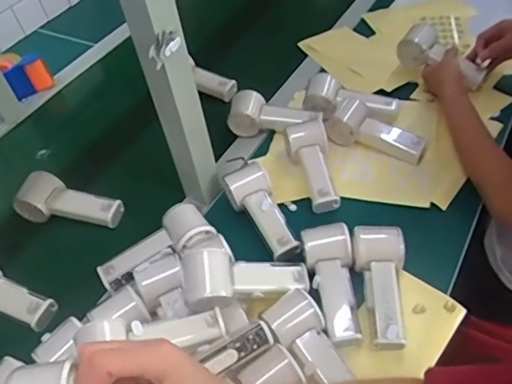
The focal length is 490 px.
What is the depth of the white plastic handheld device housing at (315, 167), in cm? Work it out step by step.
Edges: (302, 122), (321, 213)
Physical size ~ 13.9 cm
Size in the image = sqrt((321 - 302)**2 + (213 - 122)**2) = 93 px
Distance = focal length * physical size / size in the image = 490 * 13.9 / 93 = 73.2 cm
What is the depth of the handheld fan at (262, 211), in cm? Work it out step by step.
Edges: (239, 168), (285, 259)
Physical size ~ 14.3 cm
Size in the image = sqrt((285 - 239)**2 + (259 - 168)**2) = 102 px
Distance = focal length * physical size / size in the image = 490 * 14.3 / 102 = 68.7 cm
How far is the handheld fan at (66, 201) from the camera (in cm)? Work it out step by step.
Edges: (20, 187), (117, 225)
Physical size ~ 15.3 cm
Size in the image = sqrt((117 - 20)**2 + (225 - 187)**2) = 104 px
Distance = focal length * physical size / size in the image = 490 * 15.3 / 104 = 72.1 cm
